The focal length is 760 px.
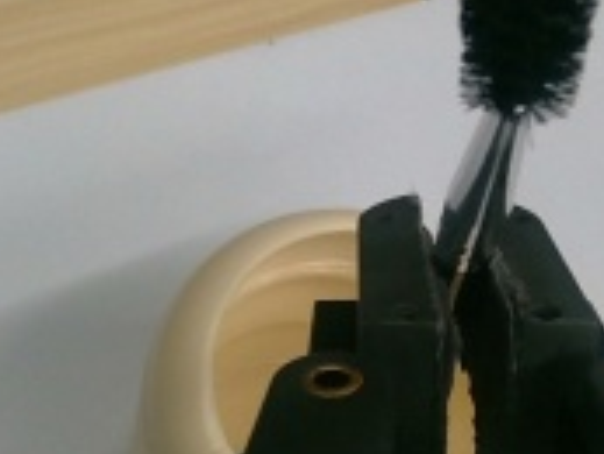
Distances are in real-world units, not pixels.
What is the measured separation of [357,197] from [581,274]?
10.7 centimetres

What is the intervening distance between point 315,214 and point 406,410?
120 millimetres

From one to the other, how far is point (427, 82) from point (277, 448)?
12.82 inches

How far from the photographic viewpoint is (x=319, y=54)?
36.4cm

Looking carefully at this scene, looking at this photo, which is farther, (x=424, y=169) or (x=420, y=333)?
(x=424, y=169)

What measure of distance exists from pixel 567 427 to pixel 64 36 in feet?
1.089

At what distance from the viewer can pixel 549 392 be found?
0.253 ft

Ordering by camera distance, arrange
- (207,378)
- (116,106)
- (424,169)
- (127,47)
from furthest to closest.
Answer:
1. (127,47)
2. (424,169)
3. (116,106)
4. (207,378)

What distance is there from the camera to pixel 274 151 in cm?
32.6

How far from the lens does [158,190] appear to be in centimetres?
30.2

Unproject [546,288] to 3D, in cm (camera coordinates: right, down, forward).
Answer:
(2.8, 0.7, 8.4)

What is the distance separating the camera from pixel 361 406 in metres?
0.069

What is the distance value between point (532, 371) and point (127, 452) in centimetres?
19.7

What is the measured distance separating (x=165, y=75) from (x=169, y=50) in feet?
0.132

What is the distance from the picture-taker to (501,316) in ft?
0.273

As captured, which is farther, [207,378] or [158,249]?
[158,249]

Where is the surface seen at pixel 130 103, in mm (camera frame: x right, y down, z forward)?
(-70, -51, 321)

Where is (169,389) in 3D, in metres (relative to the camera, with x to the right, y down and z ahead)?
(-0.028, 0.035, 0.167)

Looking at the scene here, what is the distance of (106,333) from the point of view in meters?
0.268

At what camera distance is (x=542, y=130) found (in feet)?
1.225

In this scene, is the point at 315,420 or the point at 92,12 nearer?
the point at 315,420

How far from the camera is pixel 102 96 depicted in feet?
1.049

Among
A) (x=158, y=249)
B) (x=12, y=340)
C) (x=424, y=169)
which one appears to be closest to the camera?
(x=12, y=340)
